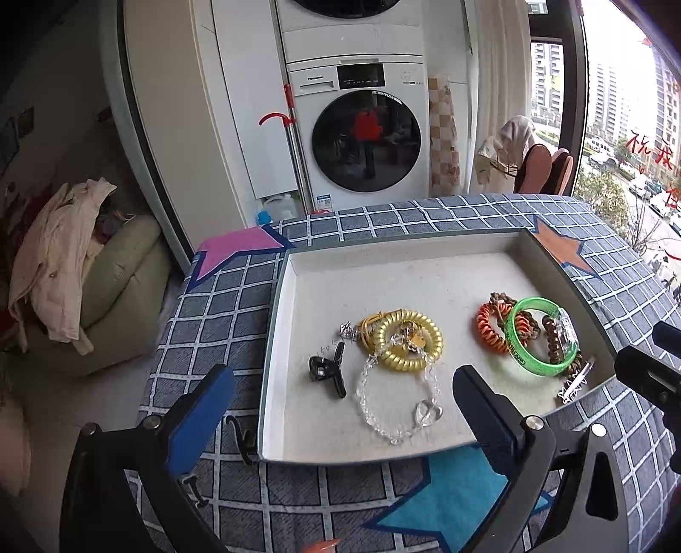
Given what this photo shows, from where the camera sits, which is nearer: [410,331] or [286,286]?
[410,331]

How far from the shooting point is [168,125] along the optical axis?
59.4cm

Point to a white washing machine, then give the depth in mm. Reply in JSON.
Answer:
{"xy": [362, 128], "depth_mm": 973}

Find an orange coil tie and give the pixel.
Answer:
(490, 330)

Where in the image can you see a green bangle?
(540, 336)

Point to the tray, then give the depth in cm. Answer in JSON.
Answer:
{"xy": [273, 340], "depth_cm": 19.9}

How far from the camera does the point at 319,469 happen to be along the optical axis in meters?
0.151

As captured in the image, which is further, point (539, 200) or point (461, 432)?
point (539, 200)

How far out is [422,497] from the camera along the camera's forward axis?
12.7 centimetres

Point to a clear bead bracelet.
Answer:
[396,404]

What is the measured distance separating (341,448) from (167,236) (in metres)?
1.072

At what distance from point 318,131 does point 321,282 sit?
960 mm

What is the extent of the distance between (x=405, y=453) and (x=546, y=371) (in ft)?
0.405

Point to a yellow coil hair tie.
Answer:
(411, 340)

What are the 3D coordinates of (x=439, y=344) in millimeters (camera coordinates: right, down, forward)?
(77, 43, 197)

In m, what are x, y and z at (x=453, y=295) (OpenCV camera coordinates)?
(0.109, 0.005, 0.245)

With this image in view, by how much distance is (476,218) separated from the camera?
35.1 cm

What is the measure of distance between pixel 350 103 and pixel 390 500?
1.195 m

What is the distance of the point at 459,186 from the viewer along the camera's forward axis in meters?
1.277

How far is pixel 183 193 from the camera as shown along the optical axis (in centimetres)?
77.7

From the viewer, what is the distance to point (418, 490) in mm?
131

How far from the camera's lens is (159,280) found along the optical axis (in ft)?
2.777

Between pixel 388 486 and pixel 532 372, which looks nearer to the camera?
pixel 388 486
